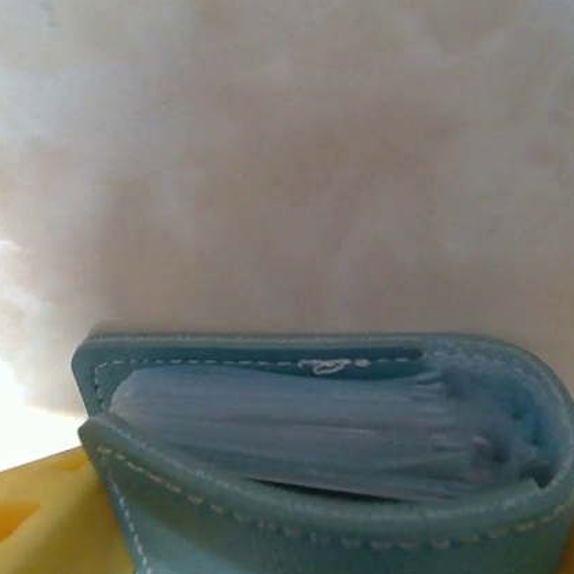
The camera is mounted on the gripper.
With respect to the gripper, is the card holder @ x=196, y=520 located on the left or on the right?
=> Left.
